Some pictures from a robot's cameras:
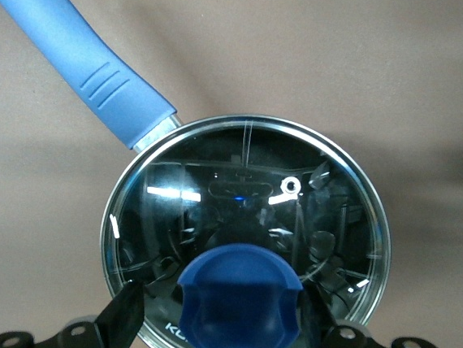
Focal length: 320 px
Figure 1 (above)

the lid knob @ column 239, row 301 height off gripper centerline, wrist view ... up: 1.3cm
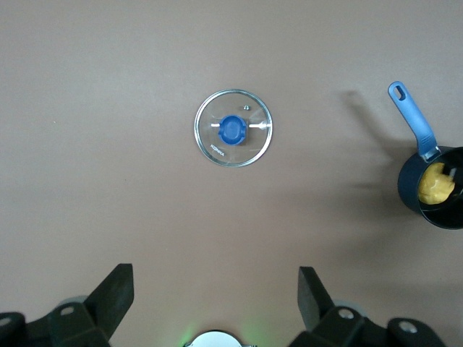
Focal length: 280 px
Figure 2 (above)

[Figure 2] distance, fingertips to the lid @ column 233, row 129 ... 43.0cm
